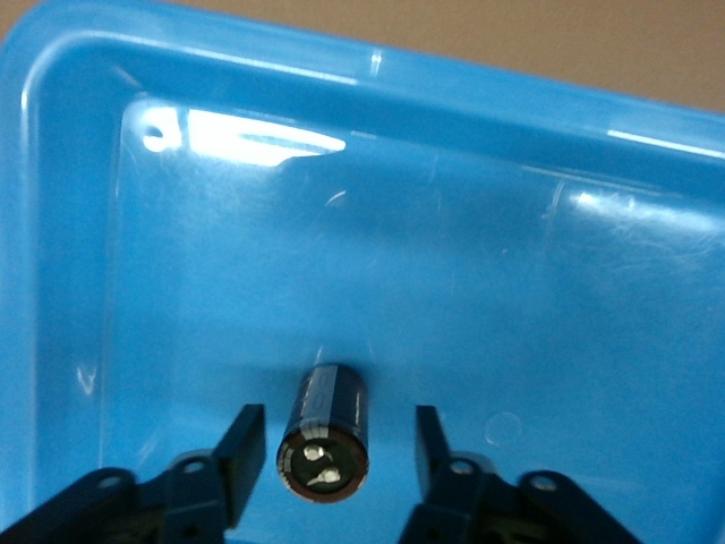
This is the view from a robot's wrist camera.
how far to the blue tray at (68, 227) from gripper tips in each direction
9.4 centimetres left / 8.0 centimetres up / 0.5 centimetres back.
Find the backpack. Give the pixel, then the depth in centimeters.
Not found.
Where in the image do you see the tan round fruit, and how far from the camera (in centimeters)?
Not visible.
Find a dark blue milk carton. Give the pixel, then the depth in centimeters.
Not visible.
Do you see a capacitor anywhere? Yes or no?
Yes.
